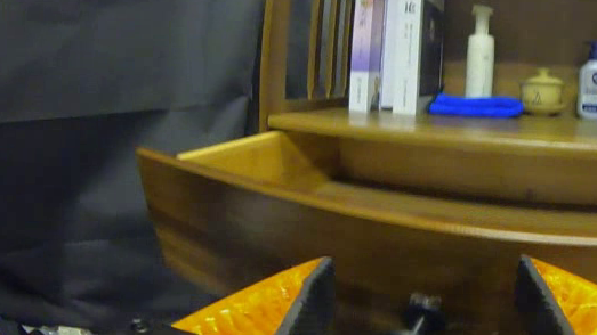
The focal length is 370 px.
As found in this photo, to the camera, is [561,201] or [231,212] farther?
[561,201]

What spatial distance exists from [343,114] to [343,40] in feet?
0.54

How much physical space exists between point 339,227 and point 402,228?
1.35 inches

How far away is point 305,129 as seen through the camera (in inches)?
16.85

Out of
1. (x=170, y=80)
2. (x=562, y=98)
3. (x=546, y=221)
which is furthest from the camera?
(x=170, y=80)

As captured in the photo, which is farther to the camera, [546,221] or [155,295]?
[155,295]

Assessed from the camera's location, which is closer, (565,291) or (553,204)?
(565,291)

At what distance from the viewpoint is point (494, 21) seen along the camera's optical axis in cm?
55.9

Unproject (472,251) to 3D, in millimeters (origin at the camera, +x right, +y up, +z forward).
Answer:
(72, -44, 148)

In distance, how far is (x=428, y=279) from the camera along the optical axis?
0.17 meters

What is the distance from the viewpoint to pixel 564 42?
1.613ft

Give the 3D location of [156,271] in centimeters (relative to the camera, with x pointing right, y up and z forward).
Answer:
(-44.7, -35.4, 102.3)

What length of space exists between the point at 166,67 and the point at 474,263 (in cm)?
95.8

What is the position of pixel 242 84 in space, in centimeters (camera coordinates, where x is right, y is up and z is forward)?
(-16.2, 24.8, 100.2)

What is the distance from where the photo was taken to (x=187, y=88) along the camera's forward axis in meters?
0.96

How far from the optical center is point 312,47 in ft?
1.69

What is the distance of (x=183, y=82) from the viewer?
0.96 metres

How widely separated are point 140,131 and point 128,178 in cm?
13.9

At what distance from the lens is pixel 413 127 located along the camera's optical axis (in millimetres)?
389

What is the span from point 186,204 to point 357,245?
5.53 inches

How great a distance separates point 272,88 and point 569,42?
511mm

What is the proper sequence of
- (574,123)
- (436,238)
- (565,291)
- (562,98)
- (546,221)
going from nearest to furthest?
(565,291)
(436,238)
(546,221)
(574,123)
(562,98)

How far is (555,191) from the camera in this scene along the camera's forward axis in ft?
1.25
